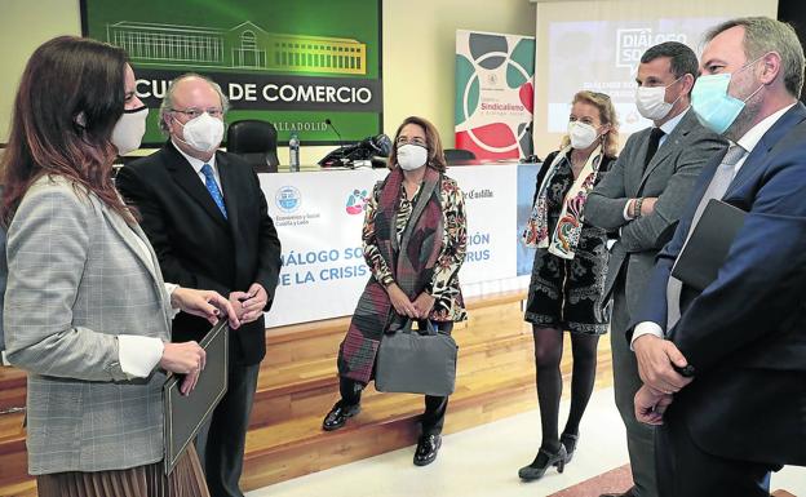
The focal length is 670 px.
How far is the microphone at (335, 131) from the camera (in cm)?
668.2
